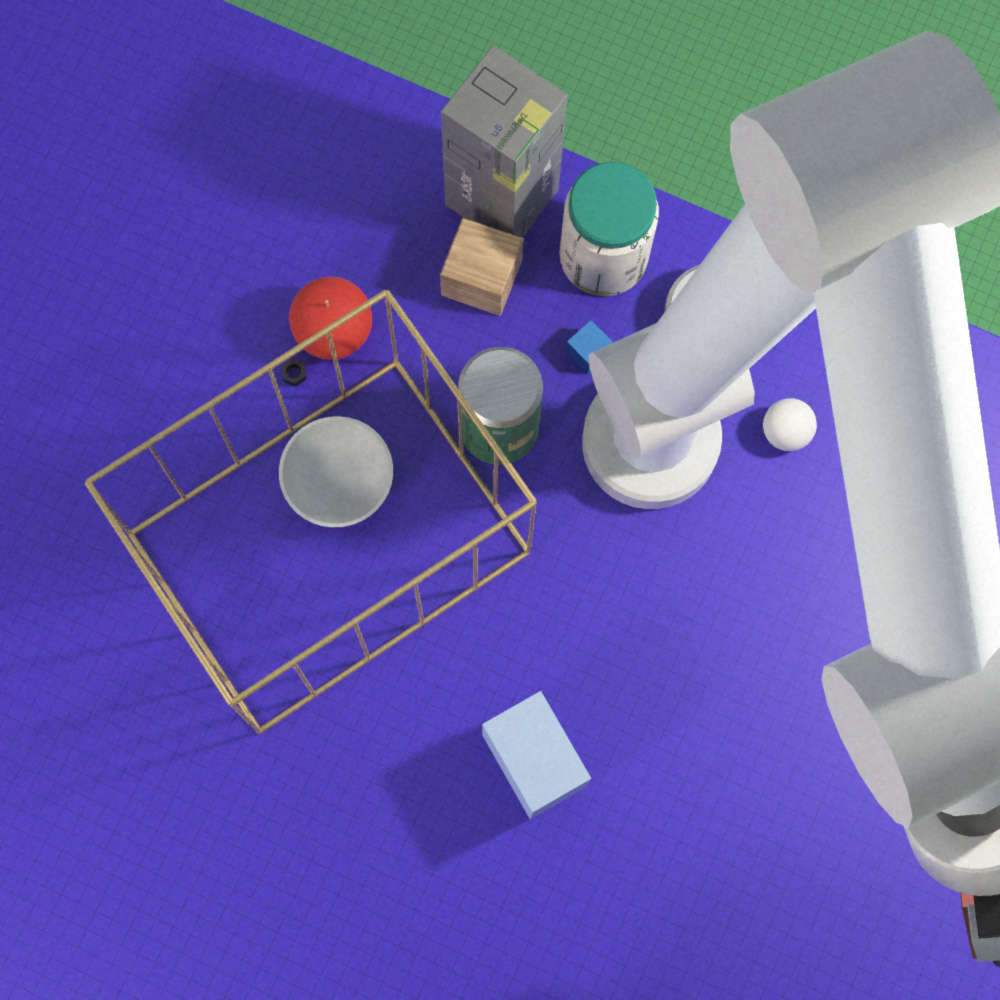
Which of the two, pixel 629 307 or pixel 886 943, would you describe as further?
pixel 629 307

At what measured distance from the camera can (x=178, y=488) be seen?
1543 mm

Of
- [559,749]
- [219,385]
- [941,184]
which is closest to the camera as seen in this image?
[941,184]

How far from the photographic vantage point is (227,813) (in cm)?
152.7

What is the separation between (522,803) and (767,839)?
199 mm

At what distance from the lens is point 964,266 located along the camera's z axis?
7.886 ft

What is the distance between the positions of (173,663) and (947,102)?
0.92 meters

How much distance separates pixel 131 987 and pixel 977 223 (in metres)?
1.48

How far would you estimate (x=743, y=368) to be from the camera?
120.4 centimetres

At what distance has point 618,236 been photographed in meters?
1.51

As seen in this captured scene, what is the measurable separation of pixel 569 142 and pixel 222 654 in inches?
43.36

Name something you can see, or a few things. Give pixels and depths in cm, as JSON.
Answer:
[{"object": "block", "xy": [586, 344], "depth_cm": 159.2}]

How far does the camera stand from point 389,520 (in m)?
1.58

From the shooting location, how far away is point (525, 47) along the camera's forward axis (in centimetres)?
246.8

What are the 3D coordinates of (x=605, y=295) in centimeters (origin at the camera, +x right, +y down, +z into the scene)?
(9.0, -17.4, 162.4)

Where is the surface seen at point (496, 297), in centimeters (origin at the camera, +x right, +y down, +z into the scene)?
(-0.3, -16.8, 158.3)

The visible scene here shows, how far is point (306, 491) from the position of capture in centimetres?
158.2

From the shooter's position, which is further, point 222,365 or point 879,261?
point 222,365
